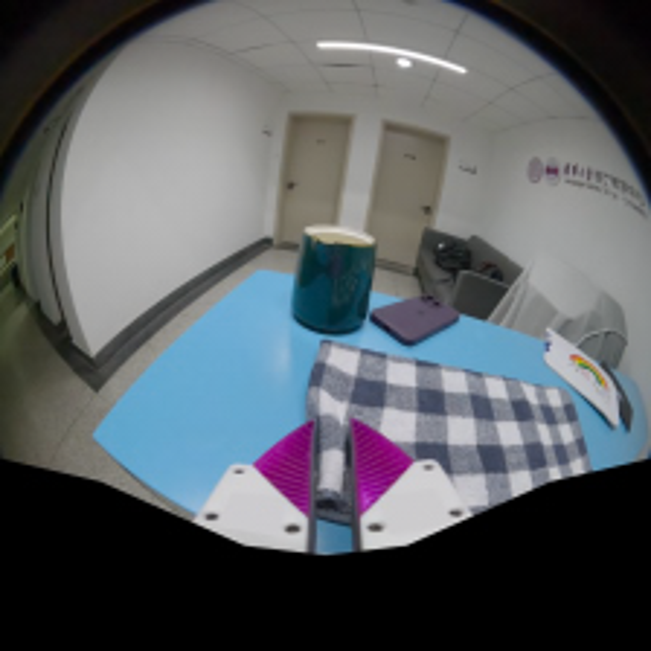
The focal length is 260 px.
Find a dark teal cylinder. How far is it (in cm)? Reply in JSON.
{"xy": [332, 283], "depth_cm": 28.2}
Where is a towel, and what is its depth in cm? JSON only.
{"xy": [451, 425], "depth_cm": 19.4}
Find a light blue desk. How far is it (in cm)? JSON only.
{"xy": [204, 402], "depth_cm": 20.0}
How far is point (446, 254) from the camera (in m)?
2.424
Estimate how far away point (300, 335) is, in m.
0.304
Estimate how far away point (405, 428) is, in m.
0.192
